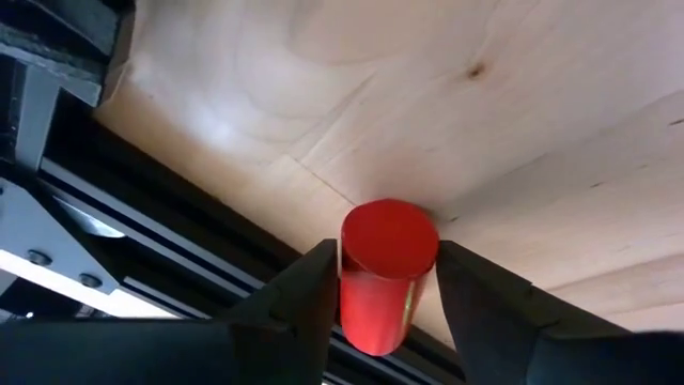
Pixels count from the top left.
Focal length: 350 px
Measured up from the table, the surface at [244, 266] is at 0.018 metres.
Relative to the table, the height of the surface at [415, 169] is 0.000 metres.
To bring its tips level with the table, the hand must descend 0.017 metres.
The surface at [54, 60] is 0.031 metres above the table.
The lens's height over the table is 0.080 metres.
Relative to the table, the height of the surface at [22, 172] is 0.022 metres.
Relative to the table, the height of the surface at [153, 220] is 0.020 metres.
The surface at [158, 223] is 0.020 metres above the table.
